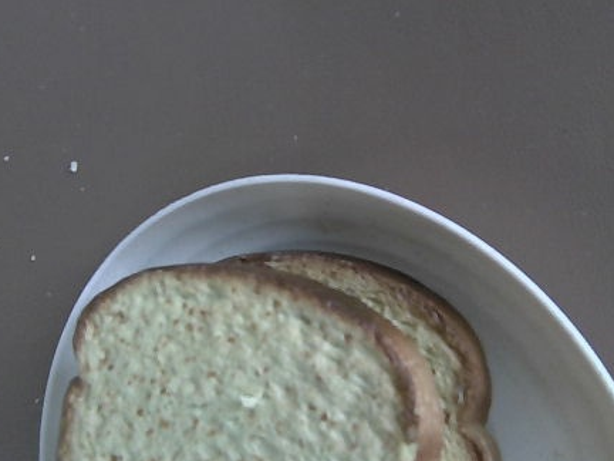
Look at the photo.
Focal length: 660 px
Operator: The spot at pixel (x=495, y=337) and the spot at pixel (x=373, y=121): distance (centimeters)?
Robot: ~7.3cm
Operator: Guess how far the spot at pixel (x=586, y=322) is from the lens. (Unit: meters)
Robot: Estimated at 0.169m.
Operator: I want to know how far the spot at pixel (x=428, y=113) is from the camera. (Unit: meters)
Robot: 0.190m.
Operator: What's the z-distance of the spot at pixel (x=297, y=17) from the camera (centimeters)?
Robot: Its depth is about 21.1cm.
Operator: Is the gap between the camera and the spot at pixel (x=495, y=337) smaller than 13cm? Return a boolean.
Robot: false
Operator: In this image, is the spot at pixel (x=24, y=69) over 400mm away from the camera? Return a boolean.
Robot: false
